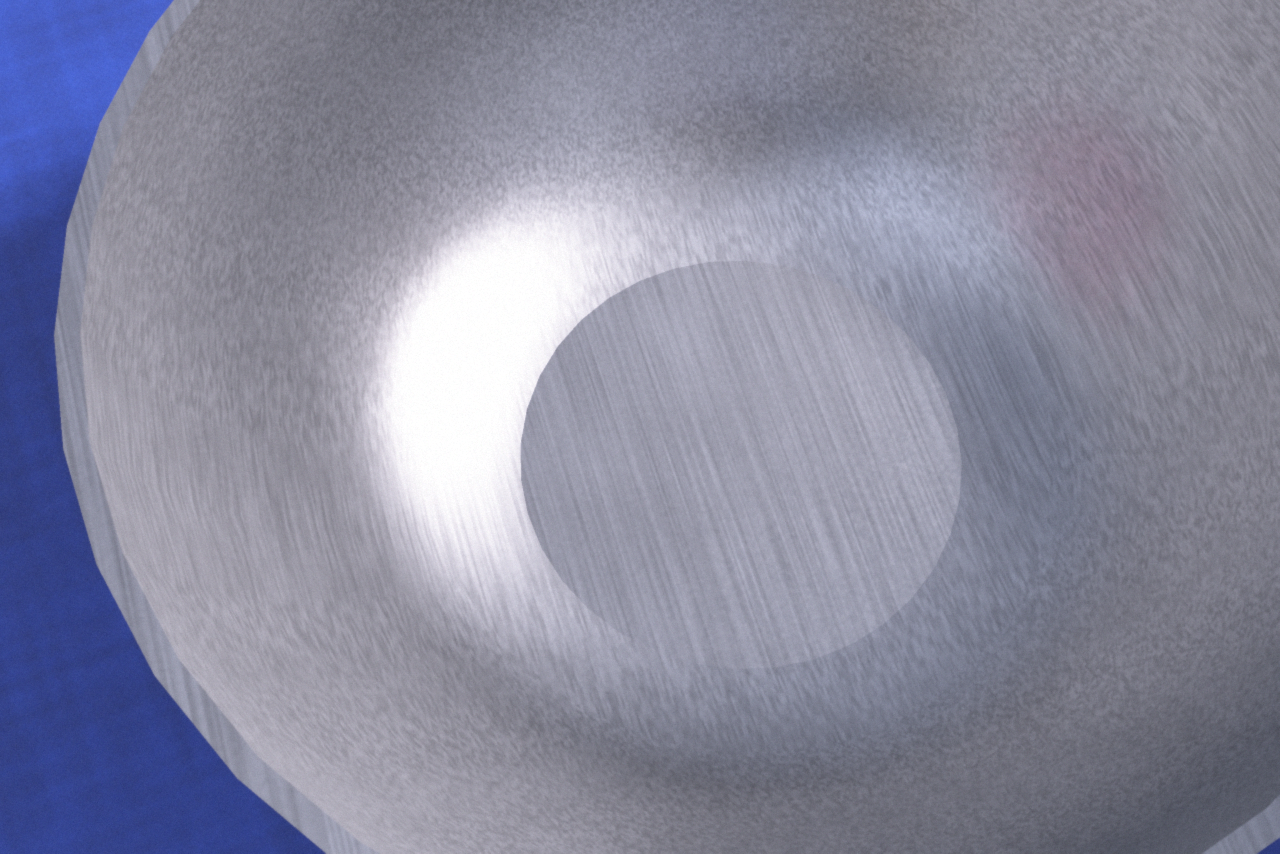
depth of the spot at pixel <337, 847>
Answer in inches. 6.6 in.
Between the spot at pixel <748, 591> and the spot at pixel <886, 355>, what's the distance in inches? Approximately 1.8 in.
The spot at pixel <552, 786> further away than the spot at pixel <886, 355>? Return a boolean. false
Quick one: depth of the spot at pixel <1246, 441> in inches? The camera is 8.9 in from the spot at pixel <1246, 441>.
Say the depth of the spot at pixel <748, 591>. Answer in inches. Roughly 9.6 in from the viewpoint.
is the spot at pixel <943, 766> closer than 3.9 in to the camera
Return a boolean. false
